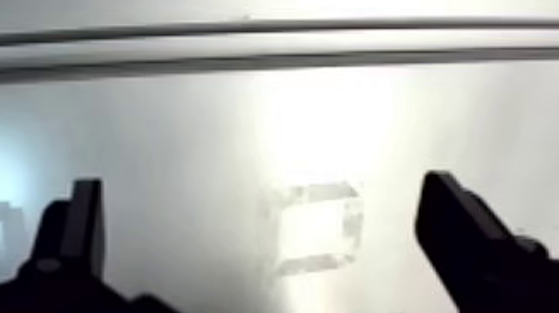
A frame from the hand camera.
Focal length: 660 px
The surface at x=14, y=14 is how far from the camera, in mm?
About 439 mm.

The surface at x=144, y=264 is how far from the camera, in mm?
About 564 mm.

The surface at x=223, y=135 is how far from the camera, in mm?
About 522 mm.

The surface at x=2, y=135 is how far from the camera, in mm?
About 471 mm.

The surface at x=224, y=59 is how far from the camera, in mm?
About 502 mm.

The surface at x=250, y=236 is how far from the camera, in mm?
About 579 mm.

